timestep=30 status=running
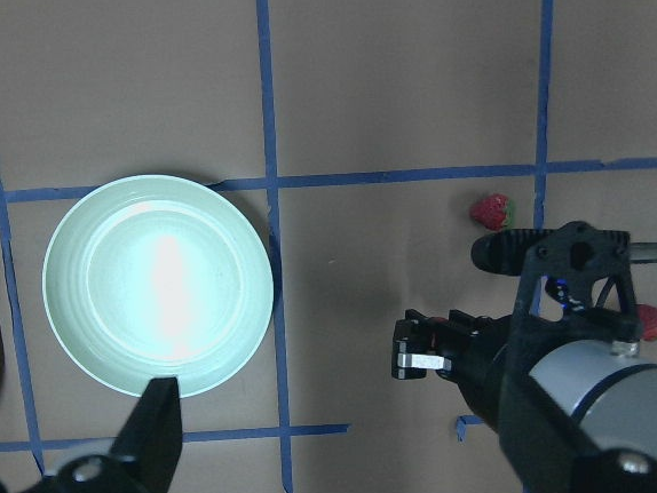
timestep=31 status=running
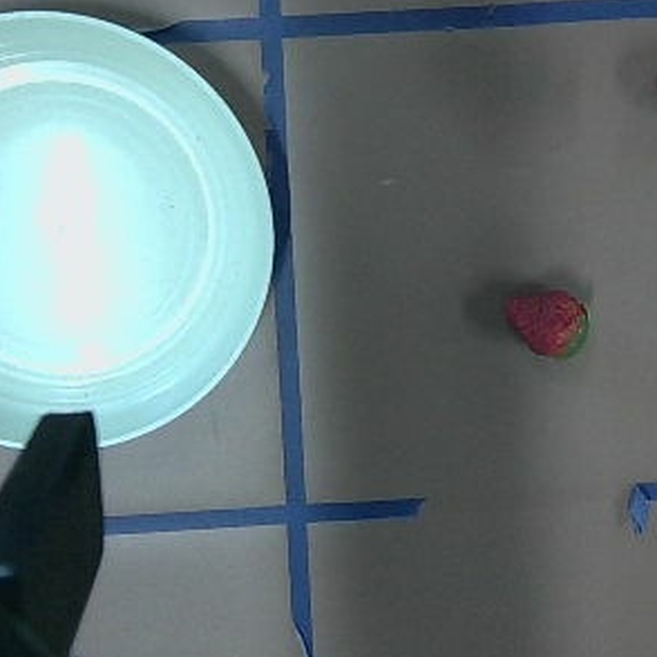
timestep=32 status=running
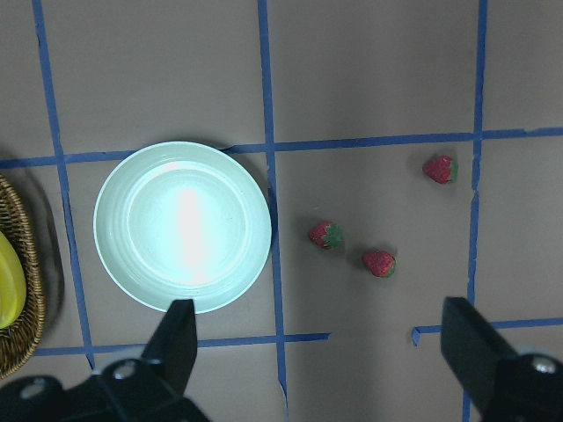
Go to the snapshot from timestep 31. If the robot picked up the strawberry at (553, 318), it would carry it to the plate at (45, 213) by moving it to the left in the frame.
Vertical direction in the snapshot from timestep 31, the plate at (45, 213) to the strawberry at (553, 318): down.
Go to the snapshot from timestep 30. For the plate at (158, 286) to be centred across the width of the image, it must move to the right.
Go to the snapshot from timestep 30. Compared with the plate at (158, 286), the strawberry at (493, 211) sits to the right in the photo.
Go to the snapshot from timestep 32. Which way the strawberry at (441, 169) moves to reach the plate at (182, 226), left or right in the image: left.
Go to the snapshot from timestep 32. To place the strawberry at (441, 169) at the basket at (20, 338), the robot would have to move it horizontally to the left in the image.
